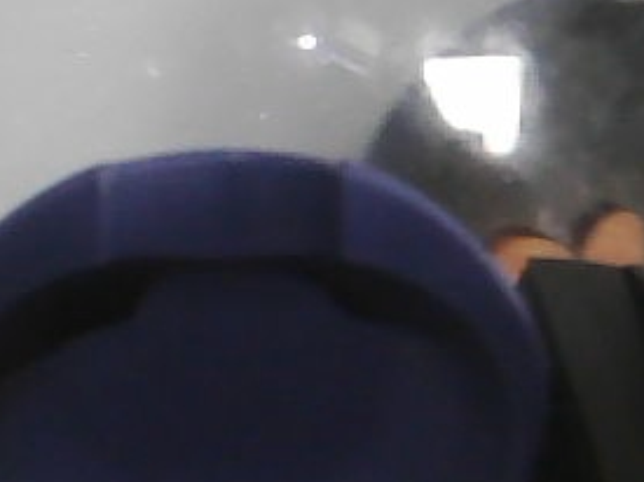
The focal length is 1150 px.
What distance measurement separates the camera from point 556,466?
10.2cm

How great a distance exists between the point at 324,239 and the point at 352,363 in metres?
0.012

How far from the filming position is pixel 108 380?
9.7 centimetres

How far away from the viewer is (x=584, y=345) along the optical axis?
104 mm

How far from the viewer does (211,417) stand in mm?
99

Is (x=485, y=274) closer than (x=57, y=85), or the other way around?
(x=485, y=274)

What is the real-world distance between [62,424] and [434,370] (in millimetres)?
31

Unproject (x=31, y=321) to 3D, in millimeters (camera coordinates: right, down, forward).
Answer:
(-23, 7, 94)

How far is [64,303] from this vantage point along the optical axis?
9.3 cm

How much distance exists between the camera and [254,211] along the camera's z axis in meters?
0.092

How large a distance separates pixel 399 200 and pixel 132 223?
0.070ft

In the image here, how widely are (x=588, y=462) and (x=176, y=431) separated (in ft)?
0.108

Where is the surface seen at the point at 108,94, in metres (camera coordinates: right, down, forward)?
(-0.054, -0.037, 0.290)

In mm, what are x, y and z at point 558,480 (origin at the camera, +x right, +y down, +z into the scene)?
(19, 19, 101)

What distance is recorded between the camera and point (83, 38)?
0.285m

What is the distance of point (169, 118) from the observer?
29.4 cm

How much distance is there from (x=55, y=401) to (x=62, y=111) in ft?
0.660

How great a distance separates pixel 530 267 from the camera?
4.46 inches
